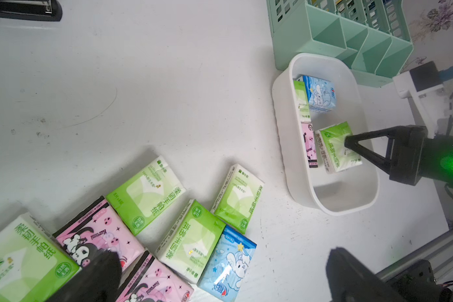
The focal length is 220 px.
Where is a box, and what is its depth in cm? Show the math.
Pixel: (140, 199)
Opposite edges: (133, 176), (160, 213)
Apparent size = √((160 - 133)² + (213 - 176)²) = 46 px
True size ≈ 5.0 cm
Depth = focal length · true size / apparent size = 220 · 5.0 / 46 = 23.9 cm
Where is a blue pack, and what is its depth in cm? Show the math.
Pixel: (226, 270)
Opposite edges: (210, 257), (245, 273)
Apparent size = √((245 - 210)² + (273 - 257)²) = 38 px
True size ≈ 5.1 cm
Depth = focal length · true size / apparent size = 220 · 5.1 / 38 = 29.5 cm
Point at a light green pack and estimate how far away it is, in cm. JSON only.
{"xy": [20, 267], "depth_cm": 19.7}
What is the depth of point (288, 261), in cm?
34.3
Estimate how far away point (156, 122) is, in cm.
30.4
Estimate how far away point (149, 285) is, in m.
0.235
